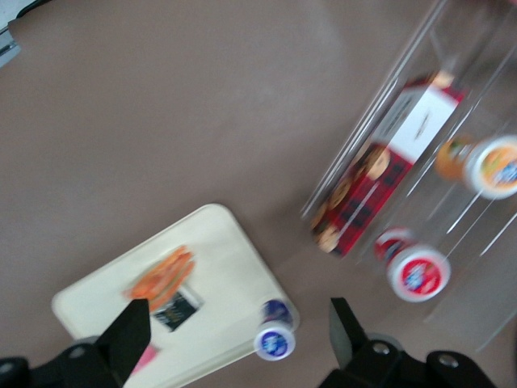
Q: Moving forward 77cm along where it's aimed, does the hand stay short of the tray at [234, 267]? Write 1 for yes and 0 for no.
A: 0
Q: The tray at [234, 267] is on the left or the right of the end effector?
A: left
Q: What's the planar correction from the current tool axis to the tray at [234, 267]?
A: left by 3.8cm, down by 11.5cm
